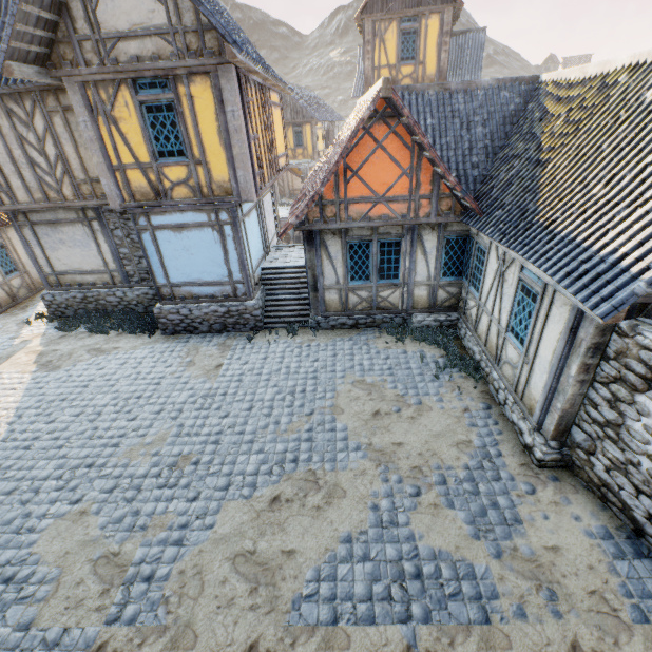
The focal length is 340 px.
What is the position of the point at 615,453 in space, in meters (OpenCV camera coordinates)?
(4.49, 1.97, 5.20)

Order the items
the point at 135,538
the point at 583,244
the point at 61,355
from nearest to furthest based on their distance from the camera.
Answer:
the point at 583,244, the point at 135,538, the point at 61,355

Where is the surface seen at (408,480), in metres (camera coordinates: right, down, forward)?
(1.52, 2.83, 6.19)

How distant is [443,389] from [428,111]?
7.49m

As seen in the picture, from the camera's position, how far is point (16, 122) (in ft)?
30.3

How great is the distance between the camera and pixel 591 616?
14.4ft

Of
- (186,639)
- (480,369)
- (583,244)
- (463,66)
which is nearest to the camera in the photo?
(186,639)

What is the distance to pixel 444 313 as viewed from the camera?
10438 mm

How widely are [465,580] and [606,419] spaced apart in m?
3.25

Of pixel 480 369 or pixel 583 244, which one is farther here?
pixel 480 369

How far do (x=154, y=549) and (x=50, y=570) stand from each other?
5.11 feet

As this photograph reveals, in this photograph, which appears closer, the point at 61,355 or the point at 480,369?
the point at 480,369

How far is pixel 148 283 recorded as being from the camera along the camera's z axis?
12.2 meters

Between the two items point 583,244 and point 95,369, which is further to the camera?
point 95,369

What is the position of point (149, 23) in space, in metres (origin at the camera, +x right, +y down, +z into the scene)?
(-3.86, -6.62, 7.39)

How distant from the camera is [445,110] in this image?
9201 mm

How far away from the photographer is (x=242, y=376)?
9118 millimetres

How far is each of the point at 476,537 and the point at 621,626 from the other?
5.91 ft

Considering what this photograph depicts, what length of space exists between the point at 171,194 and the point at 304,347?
561cm

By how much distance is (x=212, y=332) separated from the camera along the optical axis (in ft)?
36.5

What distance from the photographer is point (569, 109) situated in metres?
7.23

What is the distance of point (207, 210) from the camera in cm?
937

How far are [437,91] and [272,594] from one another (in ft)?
38.9
